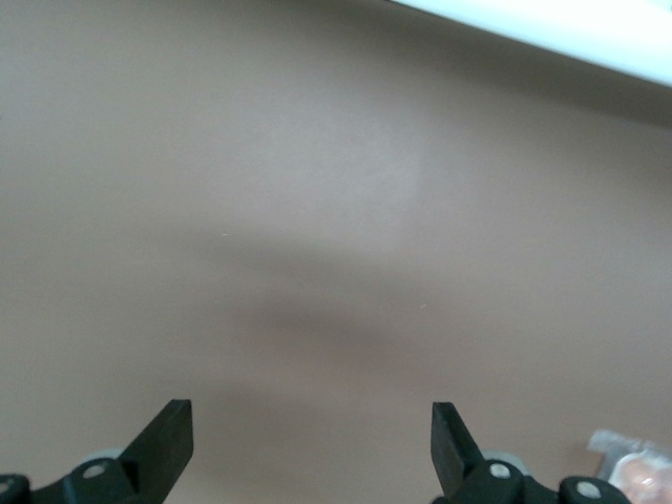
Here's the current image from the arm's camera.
point column 611, row 432 distance to camera ... 56.6 centimetres
distance camera to point column 78, row 96 ... 49.9 centimetres
depth difference (point column 290, row 339 farther than point column 434, row 457) ... 39.6 centimetres
line length point column 434, row 457 to point column 78, row 96 ... 57.1 centimetres
point column 15, row 310 distance from lens ... 53.4 centimetres
Euclidean distance point column 611, row 432 to point column 290, row 339 ... 46.8 centimetres
point column 88, row 133 → point column 373, row 431 length ... 53.8 centimetres
point column 373, row 431 distance to camera ... 56.1 centimetres
